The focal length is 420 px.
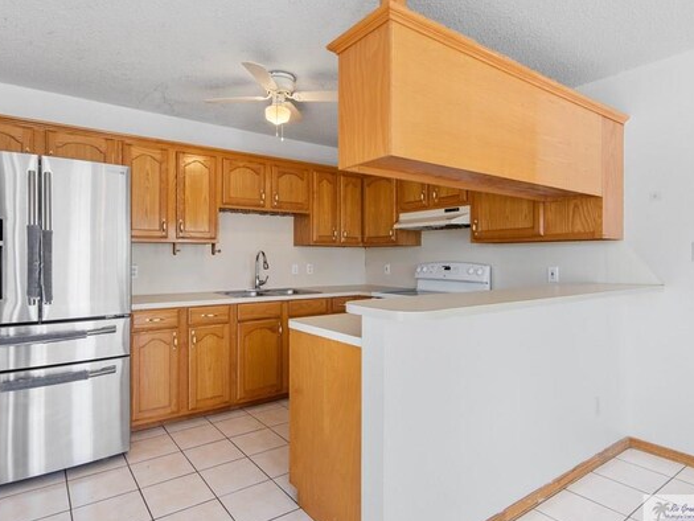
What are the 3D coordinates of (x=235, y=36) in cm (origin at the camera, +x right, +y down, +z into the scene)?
(-62, -124, 226)

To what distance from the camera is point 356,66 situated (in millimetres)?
1597

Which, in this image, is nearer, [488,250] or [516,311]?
[516,311]

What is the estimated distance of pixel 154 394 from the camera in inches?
113

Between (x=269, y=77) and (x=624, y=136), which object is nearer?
(x=269, y=77)

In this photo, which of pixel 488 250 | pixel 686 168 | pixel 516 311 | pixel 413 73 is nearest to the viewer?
pixel 413 73

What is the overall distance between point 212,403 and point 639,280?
10.1 ft

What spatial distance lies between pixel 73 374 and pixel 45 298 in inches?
17.9

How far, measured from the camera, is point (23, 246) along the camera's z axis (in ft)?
6.84

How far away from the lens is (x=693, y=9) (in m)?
2.16

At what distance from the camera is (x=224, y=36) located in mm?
2258

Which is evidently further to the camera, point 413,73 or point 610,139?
point 610,139

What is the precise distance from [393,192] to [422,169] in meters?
2.30

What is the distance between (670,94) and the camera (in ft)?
8.80

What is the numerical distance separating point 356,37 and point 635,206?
2.25m

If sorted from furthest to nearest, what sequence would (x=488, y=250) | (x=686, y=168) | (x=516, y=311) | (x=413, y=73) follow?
(x=488, y=250), (x=686, y=168), (x=516, y=311), (x=413, y=73)

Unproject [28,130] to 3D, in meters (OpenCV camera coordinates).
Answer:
(-2.10, -0.86, 2.60)

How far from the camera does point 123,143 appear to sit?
293 cm

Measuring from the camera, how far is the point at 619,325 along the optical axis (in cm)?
282

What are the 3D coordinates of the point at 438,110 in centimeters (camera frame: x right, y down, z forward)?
(34, -57, 162)

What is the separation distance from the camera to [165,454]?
2553 millimetres

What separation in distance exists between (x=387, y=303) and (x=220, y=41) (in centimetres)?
176

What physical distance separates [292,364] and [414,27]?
1.55 meters
